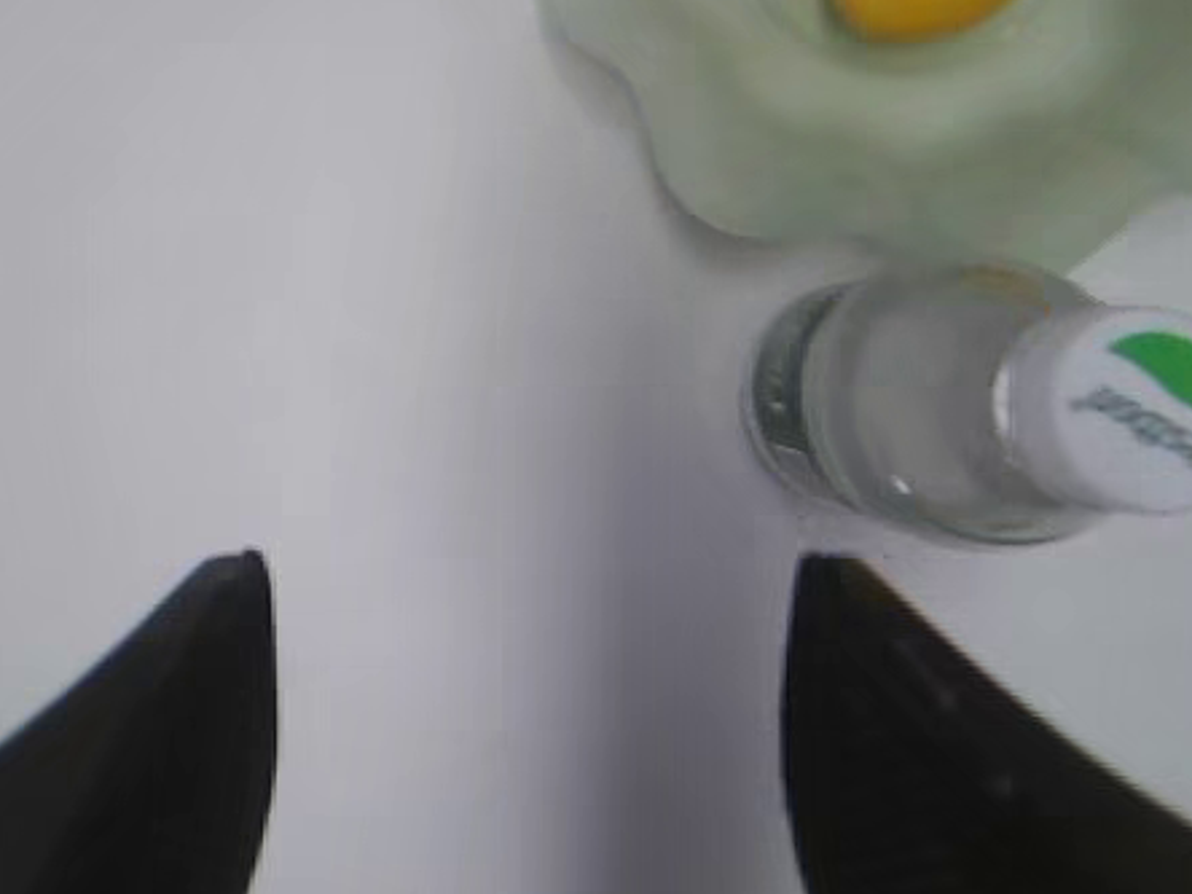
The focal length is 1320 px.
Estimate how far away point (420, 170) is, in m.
0.36
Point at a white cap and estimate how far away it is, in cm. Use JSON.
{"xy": [1120, 398], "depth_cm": 19.4}
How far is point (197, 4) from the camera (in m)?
0.37
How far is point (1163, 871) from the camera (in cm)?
7.1
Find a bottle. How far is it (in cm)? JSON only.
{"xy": [965, 404], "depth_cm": 23.3}
